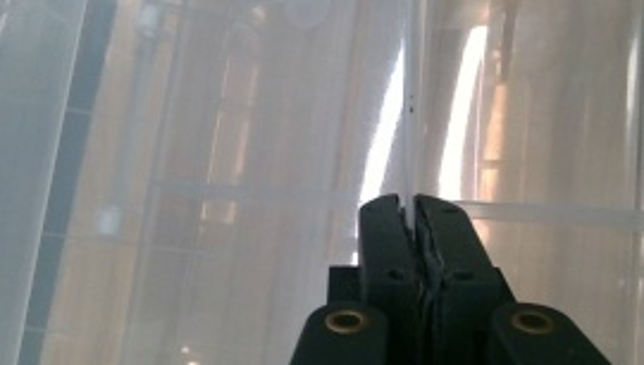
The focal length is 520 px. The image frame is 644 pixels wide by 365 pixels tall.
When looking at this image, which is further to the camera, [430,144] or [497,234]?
[430,144]

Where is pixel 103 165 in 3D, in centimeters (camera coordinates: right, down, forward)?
(-17.0, -1.3, 41.3)

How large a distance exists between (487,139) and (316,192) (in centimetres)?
11.1

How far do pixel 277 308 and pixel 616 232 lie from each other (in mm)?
202

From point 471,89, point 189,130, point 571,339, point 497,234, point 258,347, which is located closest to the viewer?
point 571,339

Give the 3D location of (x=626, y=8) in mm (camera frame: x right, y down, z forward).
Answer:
(167, -96, 278)

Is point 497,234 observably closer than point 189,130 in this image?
Yes

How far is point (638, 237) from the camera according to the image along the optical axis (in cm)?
25.4

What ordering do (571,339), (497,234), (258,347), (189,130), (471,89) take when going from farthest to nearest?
(189,130), (258,347), (471,89), (497,234), (571,339)

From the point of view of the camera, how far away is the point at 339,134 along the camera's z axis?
33.4 cm

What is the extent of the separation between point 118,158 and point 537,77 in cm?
30.7

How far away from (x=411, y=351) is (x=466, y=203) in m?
0.224

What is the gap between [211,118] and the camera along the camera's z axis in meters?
0.381

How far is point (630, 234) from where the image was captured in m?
0.255

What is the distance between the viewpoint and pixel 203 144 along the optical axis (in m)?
0.379

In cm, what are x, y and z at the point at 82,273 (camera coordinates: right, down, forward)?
(-18.3, 7.0, 40.2)

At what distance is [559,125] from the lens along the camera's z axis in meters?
0.280

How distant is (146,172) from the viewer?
0.394 meters

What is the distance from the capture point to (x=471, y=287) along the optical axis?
0.077 meters

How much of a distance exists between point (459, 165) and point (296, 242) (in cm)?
11.3

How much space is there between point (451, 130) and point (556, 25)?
3.27 inches

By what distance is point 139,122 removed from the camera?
406mm

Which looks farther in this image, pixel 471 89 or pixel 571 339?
pixel 471 89
